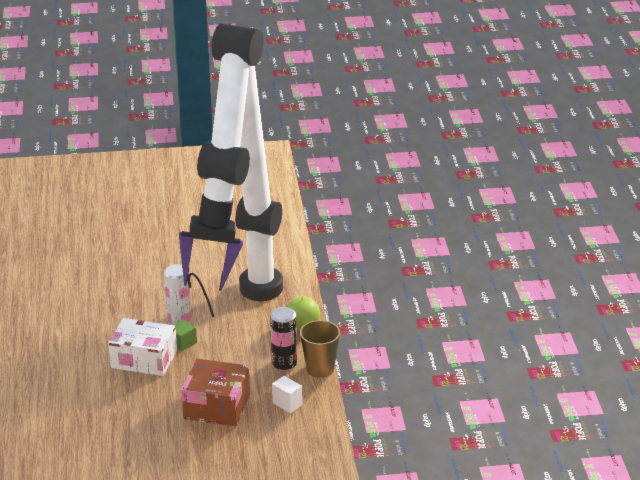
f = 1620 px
Query: How far off is the spot at x=587, y=185 from whoever took this picture?
Result: 18.6ft
Query: Find out if the block at x=185, y=335 is farther than 8ft from the camera
Yes or no?
Result: Yes
Query: What's the depth to the spot at x=301, y=331?
Result: 10.9ft
Query: Quick one: depth of the can at x=176, y=295?
Result: 11.3ft
